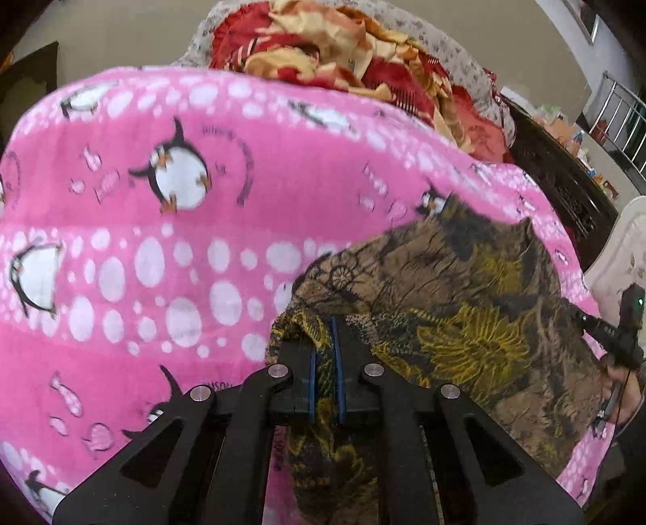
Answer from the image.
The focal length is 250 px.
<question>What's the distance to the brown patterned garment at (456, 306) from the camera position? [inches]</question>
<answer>approximately 5.8 inches</answer>
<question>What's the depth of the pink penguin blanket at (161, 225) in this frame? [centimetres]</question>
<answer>approximately 10.7 centimetres</answer>
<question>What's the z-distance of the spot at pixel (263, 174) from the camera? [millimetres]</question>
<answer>approximately 127 millimetres</answer>
